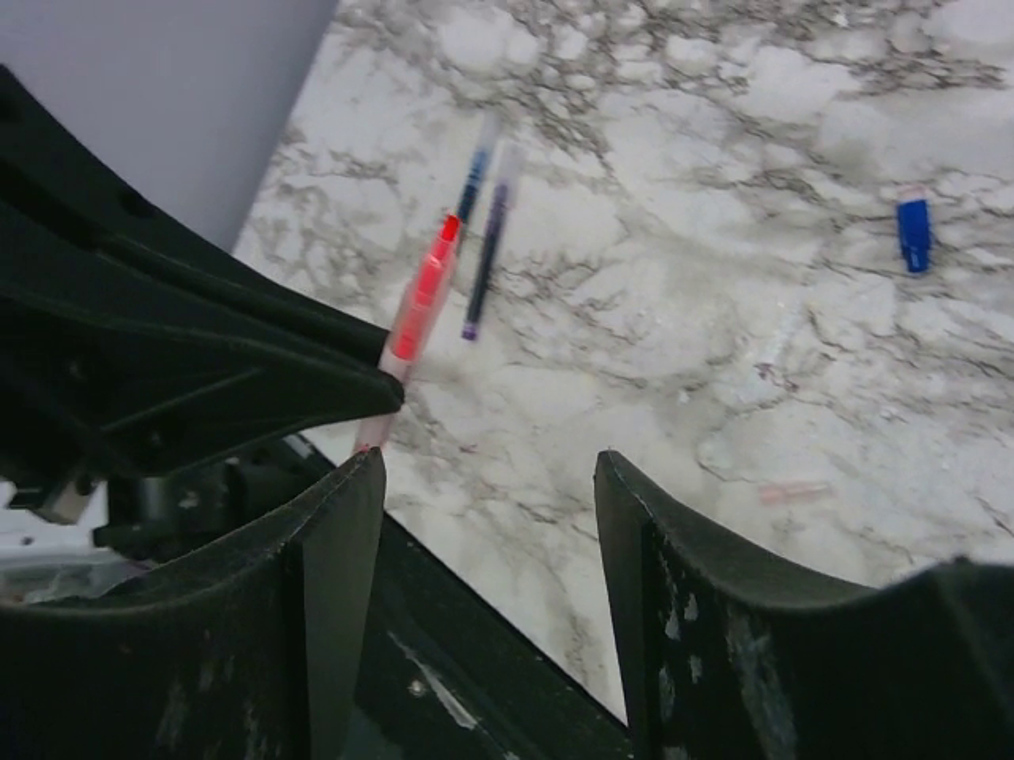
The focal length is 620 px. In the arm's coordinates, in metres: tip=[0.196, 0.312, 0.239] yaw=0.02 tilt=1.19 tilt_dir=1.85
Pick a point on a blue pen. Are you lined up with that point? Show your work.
Blue pen: at (491, 125)
Going straight down, the gripper lands at: (732, 502)
Gap right in the picture ≈ -0.142 m
Gap up in the picture ≈ 0.282 m
Picture right, in the arm's axes = (cos(yaw), sin(yaw)) = (cos(0.02), sin(0.02)) = (1.000, 0.020)
Picture up, in the arm's axes = (-sin(yaw), cos(yaw)) = (-0.020, 1.000)
Move = gap right · picture right + gap up · picture up = -0.142 · (1.000, 0.020) + 0.282 · (-0.020, 1.000) = (-0.148, 0.279) m
Goal = tip + move = (0.196, 0.312) + (-0.148, 0.279) = (0.048, 0.591) m
Distance to move = √((-0.148)² + 0.279²) = 0.316 m
Lined up (within 0.02 m)? 0.316 ≥ 0.02, so no
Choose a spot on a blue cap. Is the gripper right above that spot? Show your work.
Blue cap: at (913, 212)
Going straight down, the gripper lands at: (732, 502)
Gap right in the picture ≈ 0.103 m
Gap up in the picture ≈ 0.130 m
Picture right, in the arm's axes = (cos(yaw), sin(yaw)) = (cos(0.02), sin(0.02)) = (1.000, 0.020)
Picture up, in the arm's axes = (-sin(yaw), cos(yaw)) = (-0.020, 1.000)
Move = gap right · picture right + gap up · picture up = 0.103 · (1.000, 0.020) + 0.130 · (-0.020, 1.000) = (0.100, 0.132) m
Goal = tip + move = (0.196, 0.312) + (0.100, 0.132) = (0.296, 0.444) m
Distance to move = √(0.100² + 0.132²) = 0.166 m
Lined up (within 0.02 m)? 0.166 ≥ 0.02, so no
